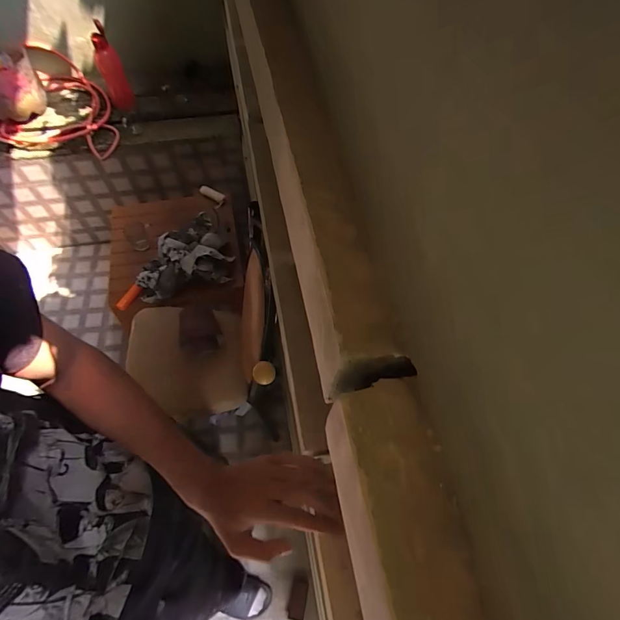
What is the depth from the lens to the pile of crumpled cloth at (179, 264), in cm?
125.8
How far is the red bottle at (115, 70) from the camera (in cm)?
141.2
